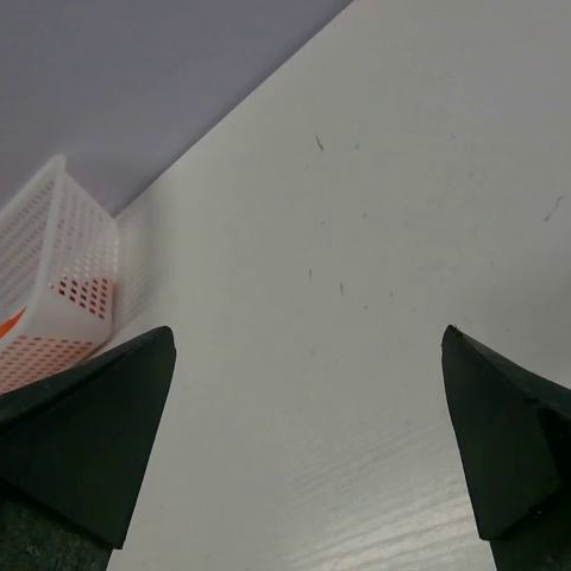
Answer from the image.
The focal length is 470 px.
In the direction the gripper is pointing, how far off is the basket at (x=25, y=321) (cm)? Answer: 16 centimetres or so.
